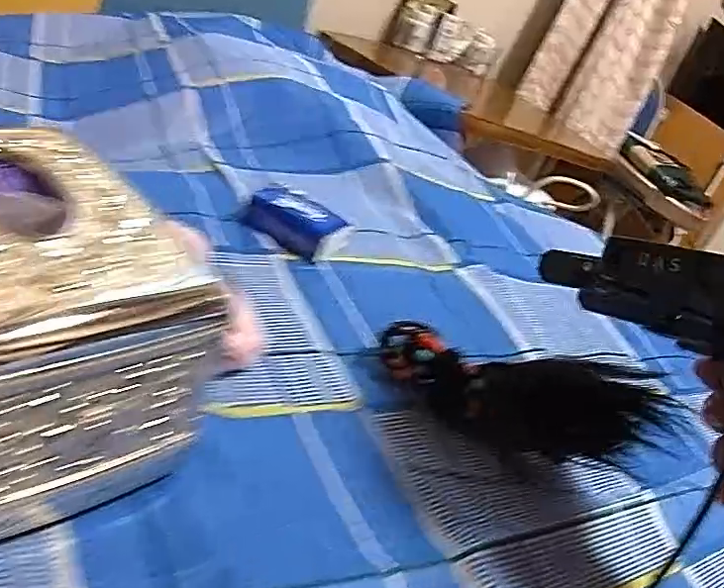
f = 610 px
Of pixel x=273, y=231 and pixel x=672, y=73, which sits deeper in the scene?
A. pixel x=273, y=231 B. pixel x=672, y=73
B
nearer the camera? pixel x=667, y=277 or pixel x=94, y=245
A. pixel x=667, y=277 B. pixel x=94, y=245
B
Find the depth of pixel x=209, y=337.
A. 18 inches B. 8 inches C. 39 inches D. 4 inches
B
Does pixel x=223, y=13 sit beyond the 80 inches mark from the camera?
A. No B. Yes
A
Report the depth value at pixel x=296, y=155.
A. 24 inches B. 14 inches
A
